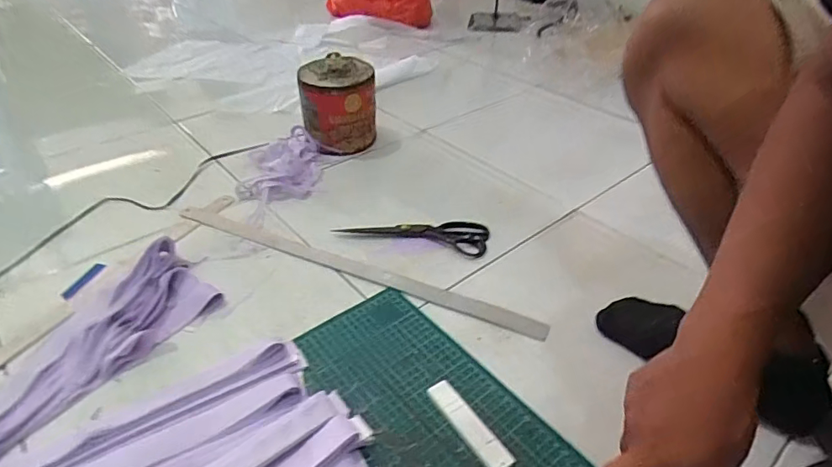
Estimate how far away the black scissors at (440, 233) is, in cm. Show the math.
Edges: (334, 229), (484, 255)
True span across the view ≈ 24.5 cm
Span in pixels = √((484 - 334)² + (255 - 229)²) = 152 px
Focal length ≈ 500 px
Distance from the camera = focal length × true span / span in pixels = 500 × 24.5 / 152 = 80.6 cm
